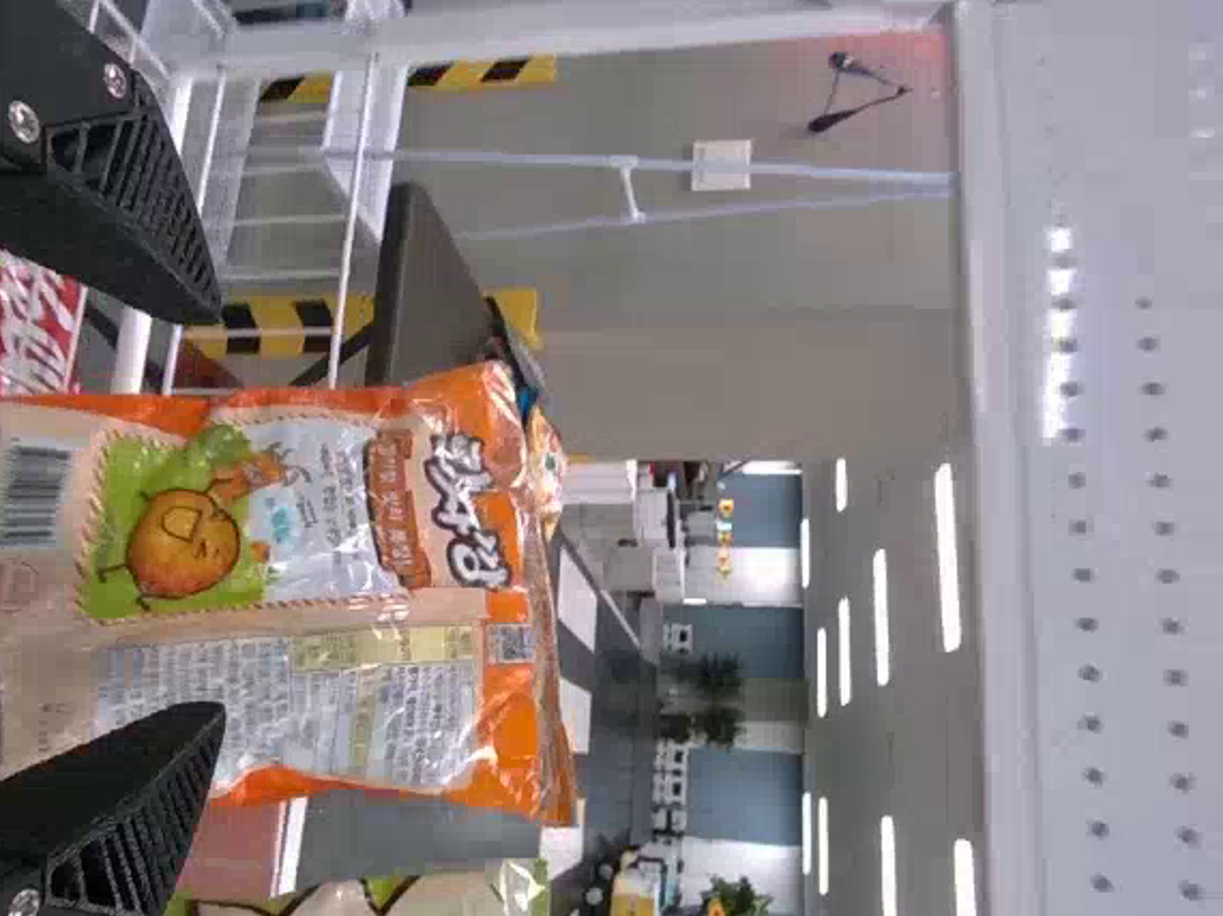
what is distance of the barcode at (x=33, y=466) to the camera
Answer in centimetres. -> That's 25.2 centimetres.
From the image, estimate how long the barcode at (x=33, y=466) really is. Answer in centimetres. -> I'd guess 3.2 centimetres.
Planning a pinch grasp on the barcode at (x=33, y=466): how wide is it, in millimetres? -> 17 millimetres or so.
